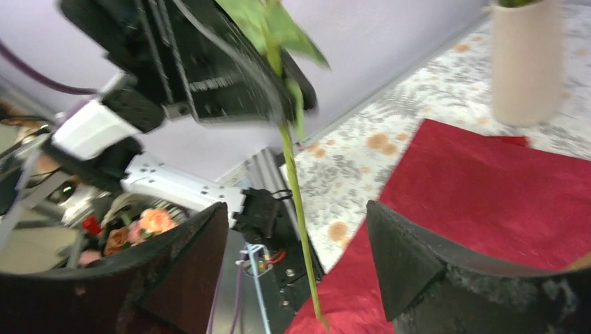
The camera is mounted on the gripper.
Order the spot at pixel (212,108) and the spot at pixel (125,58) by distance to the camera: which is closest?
The spot at pixel (212,108)
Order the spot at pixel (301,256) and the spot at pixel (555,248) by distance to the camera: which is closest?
The spot at pixel (555,248)
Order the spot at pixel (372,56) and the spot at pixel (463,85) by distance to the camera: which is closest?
The spot at pixel (463,85)
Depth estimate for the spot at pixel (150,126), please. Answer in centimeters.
Roughly 32.3 centimetres
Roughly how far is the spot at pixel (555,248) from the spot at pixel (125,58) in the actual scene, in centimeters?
Roughly 54.2 centimetres
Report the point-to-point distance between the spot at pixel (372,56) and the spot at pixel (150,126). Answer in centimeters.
Roughly 62.9 centimetres
